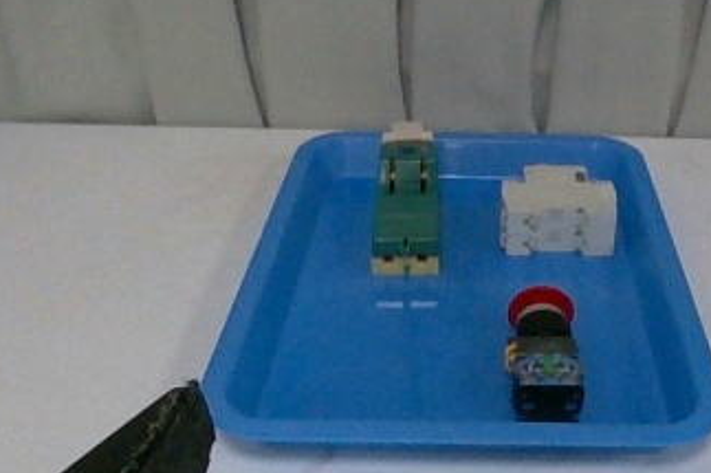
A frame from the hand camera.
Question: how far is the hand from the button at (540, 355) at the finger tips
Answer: That's about 36.1 cm.

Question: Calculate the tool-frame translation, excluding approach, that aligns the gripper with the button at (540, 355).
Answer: The gripper should go 2.7 cm to the right and 22.5 cm down.

